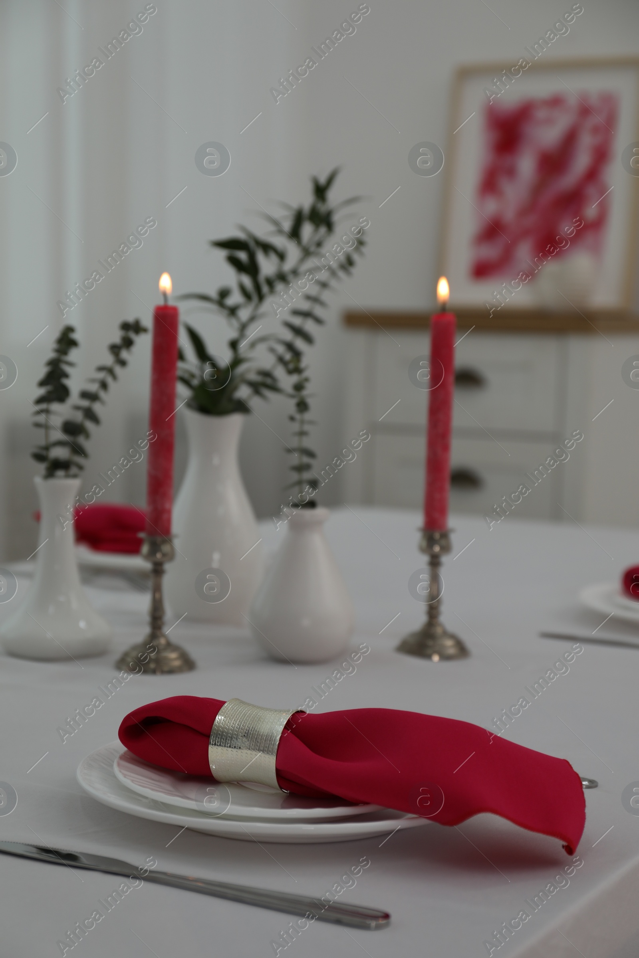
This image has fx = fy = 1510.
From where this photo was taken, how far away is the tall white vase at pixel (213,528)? 1313 mm.
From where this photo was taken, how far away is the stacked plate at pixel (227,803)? 880 mm.
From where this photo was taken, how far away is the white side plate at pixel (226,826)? 844 mm.
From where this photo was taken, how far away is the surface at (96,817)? 886 mm.
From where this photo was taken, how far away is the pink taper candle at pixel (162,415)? 1161 mm.
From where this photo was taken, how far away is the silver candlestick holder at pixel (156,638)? 1179 mm.
